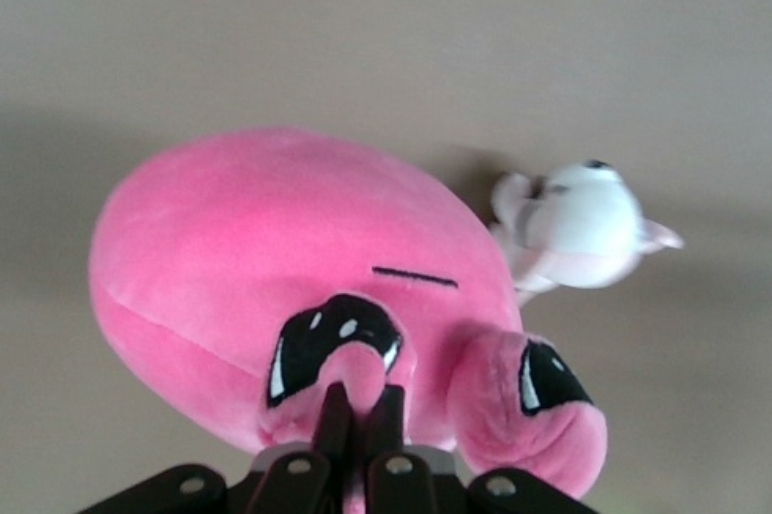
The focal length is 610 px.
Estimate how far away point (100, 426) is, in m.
0.589
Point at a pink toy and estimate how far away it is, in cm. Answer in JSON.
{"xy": [273, 264], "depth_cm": 20.7}
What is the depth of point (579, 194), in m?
0.518
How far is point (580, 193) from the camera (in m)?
0.518
